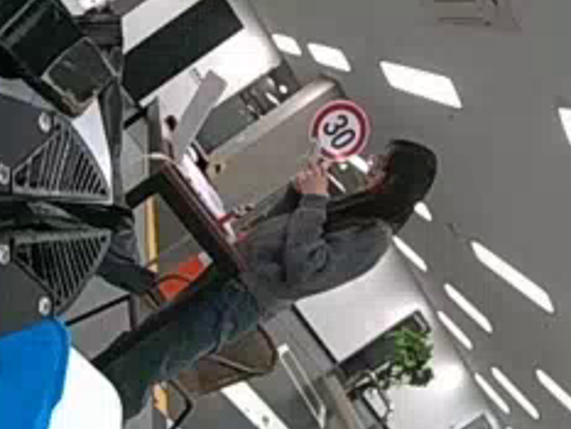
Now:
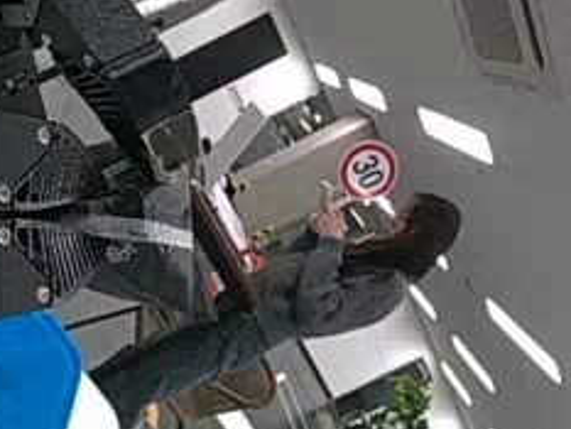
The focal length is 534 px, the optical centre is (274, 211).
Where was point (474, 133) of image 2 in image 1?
[437, 79]
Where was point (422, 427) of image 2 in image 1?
[427, 376]
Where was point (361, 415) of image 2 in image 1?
[367, 374]
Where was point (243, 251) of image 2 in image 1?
[222, 218]
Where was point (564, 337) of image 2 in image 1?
[551, 266]
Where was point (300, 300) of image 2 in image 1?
[288, 260]
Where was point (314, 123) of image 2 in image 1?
[280, 94]
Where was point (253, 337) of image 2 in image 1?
[247, 305]
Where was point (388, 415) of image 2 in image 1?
[393, 370]
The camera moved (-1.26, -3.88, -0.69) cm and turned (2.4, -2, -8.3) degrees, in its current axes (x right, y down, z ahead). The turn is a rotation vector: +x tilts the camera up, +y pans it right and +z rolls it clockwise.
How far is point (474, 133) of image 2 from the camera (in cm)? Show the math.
Same point in image 1: (437, 79)
Lens distortion: small
Without the rotation = (437, 79) rotated by (-2.4, 2, 8.3) degrees = (472, 127)
Shift in y = 127 - 133 = -6 px, too small to triangulate
Depth by eye ≈ 413.6 cm
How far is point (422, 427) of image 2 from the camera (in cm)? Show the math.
Same point in image 1: (427, 376)
Lens distortion: small
Without the rotation = (427, 376) rotated by (-2.4, 2, 8.3) degrees = (422, 425)
Shift in y = 425 - 427 = -2 px, too small to triangulate
Depth by eye ≈ 791.8 cm
